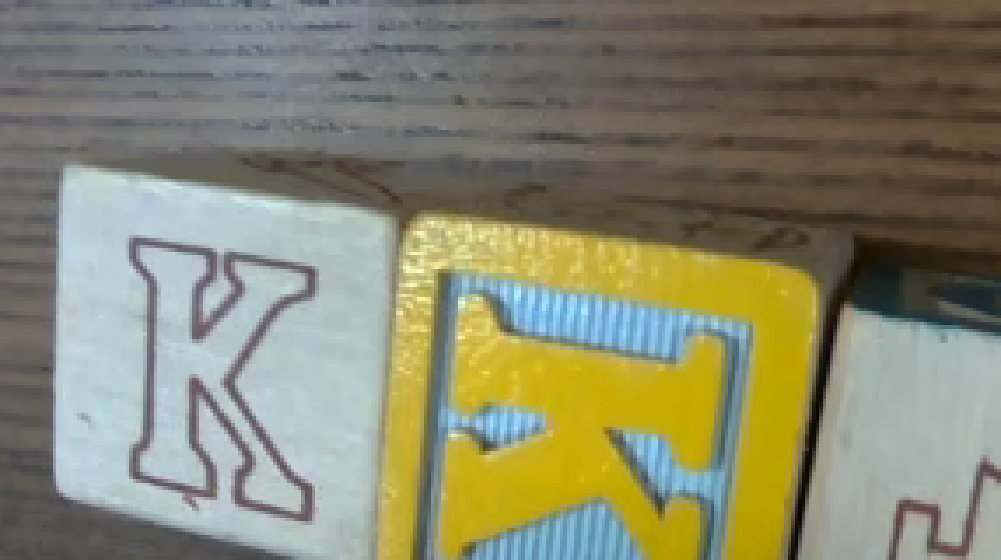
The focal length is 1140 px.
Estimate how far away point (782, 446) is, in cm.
7.4
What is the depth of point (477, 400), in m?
0.08
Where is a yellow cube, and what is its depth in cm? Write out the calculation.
Pixel: (607, 355)
Opposite edges: (390, 382), (799, 462)
Size in pixels = sqrt((799 - 390)^2 + (462 - 382)^2) = 417 px
Actual size: about 2.9 cm
Depth = focal length * actual size / size in pixels = 1140 * 2.9 / 417 = 7.9 cm
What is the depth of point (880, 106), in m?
0.10
